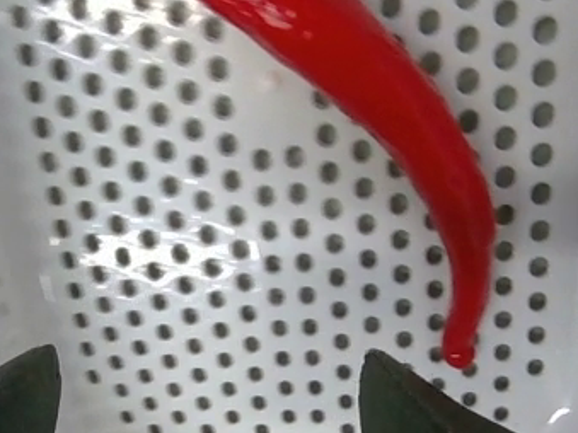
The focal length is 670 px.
> In the actual world, the surface at <195, 82> is how far from the surface at <439, 121>?
approximately 7.8 cm
> In the actual world, the surface at <45, 72> is how far from the surface at <227, 212>?
approximately 7.7 cm
> In the actual world, the surface at <544, 287> is how far from the surface at <278, 300>?
approximately 8.7 cm
> Give me the depth of the surface at <195, 82>.
approximately 21.8 cm
> What's the depth of the surface at <439, 121> in this frame?
approximately 19.2 cm
